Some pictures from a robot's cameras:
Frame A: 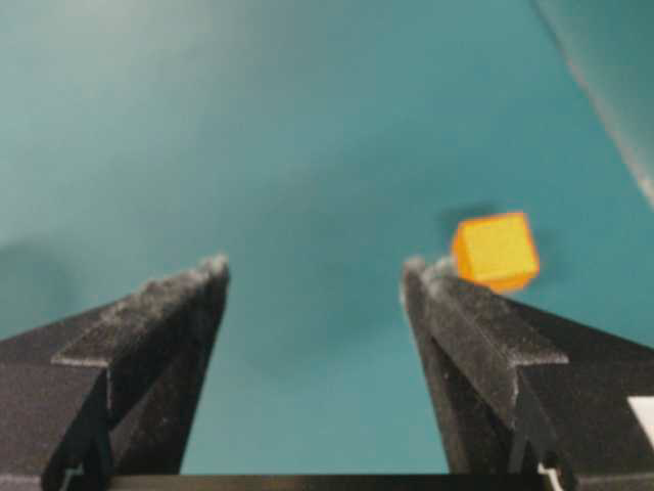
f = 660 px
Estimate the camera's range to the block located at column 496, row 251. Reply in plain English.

26.5 cm or so.

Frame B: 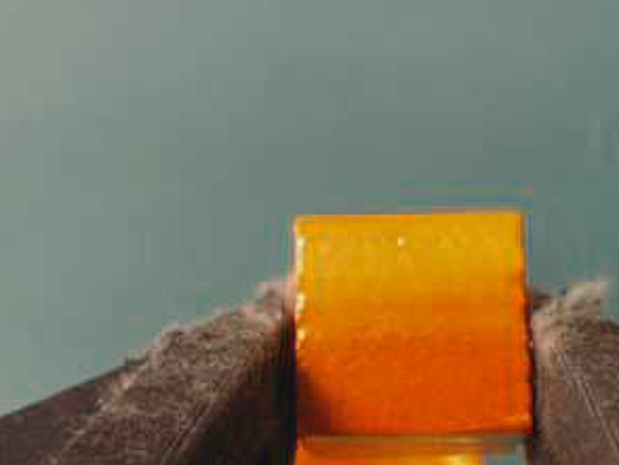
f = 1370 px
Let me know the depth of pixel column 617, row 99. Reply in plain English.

Around 33.2 cm.

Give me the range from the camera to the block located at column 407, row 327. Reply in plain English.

Looks like 14.6 cm.

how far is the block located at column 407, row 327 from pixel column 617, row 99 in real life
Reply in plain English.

Around 20.1 cm, point to point.

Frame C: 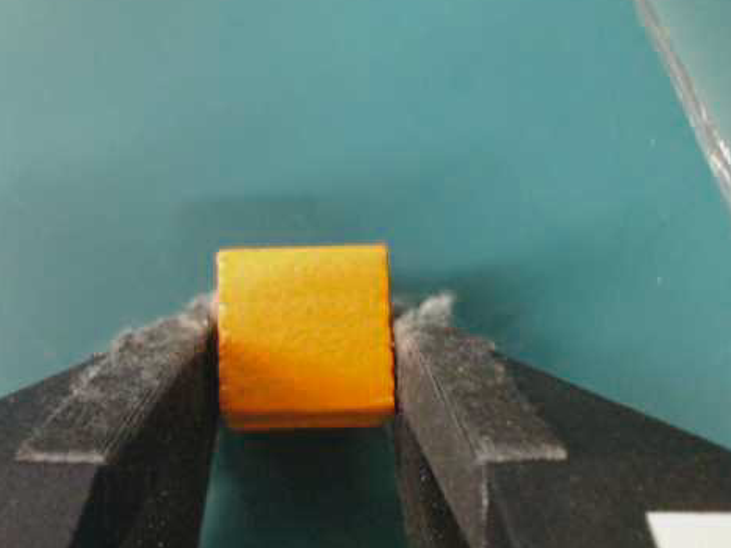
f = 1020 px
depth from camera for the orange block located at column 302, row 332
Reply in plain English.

I'd estimate 15.4 cm.

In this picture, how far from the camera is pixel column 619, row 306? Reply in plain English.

Its depth is about 18.4 cm.

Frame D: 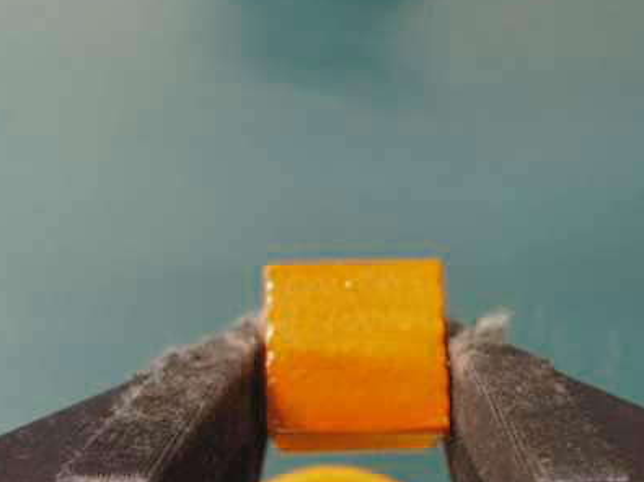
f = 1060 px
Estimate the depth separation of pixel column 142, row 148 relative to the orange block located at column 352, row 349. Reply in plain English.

21.5 cm more distance.

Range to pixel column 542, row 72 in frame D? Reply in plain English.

Roughly 40.2 cm from the viewpoint.

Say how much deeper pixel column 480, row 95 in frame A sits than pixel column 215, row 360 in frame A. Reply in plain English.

Roughly 4.6 cm.

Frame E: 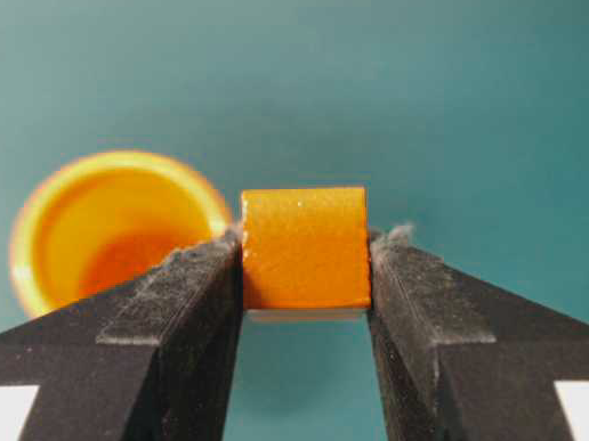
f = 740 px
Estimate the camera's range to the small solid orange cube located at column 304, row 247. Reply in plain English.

Approximately 15.2 cm.

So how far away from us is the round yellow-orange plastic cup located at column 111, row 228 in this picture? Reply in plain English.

I'd say 25.1 cm.

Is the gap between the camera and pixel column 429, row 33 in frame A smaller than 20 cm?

no

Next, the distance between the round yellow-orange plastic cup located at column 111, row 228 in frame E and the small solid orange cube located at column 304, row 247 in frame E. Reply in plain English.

The distance is about 11.8 cm.

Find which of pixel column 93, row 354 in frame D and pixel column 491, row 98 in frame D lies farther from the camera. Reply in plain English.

I think pixel column 491, row 98 in frame D.

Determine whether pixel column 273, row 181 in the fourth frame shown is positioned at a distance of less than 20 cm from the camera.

no

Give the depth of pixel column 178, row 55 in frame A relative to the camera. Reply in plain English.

34.0 cm.

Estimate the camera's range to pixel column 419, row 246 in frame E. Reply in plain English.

Somewhere near 28.2 cm.

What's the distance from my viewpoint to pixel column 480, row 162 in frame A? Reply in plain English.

Roughly 31.2 cm.

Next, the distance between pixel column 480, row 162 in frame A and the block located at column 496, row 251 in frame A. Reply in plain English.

Around 6.3 cm, point to point.

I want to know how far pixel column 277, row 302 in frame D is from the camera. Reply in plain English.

It's about 15.4 cm away.

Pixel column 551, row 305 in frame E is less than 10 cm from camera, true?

no

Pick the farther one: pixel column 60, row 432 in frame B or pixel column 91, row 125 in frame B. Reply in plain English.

Pixel column 91, row 125 in frame B is deeper.

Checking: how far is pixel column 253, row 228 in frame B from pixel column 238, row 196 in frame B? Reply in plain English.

0.9 cm or so.

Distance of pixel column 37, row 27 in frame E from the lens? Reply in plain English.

29.9 cm.

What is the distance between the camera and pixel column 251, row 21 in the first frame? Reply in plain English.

About 34.8 cm.

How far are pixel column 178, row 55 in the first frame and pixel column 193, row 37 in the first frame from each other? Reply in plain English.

About 1.4 cm apart.

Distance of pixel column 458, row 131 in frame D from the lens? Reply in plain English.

That's 38.2 cm.

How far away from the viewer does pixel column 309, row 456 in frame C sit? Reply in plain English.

About 16.8 cm from the camera.

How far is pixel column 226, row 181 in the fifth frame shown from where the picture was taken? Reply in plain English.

Approximately 28.3 cm.

